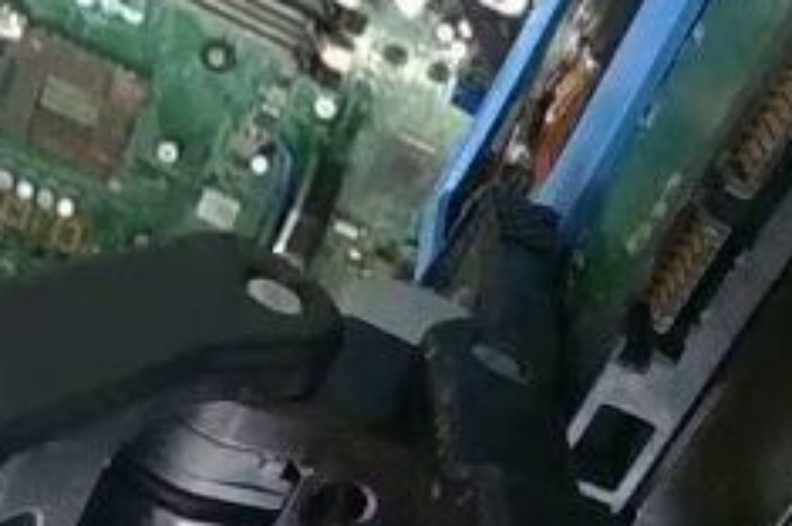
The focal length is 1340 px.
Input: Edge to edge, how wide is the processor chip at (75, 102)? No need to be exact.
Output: 4 cm
